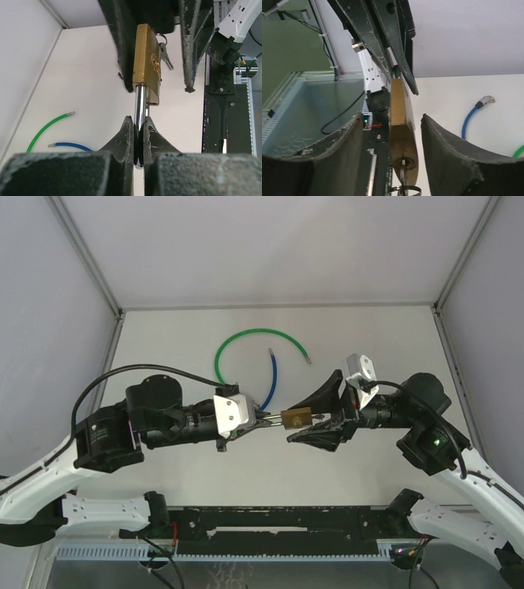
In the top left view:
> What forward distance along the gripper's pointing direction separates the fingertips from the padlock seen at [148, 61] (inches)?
1.0
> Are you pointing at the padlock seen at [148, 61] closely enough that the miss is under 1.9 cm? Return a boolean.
False
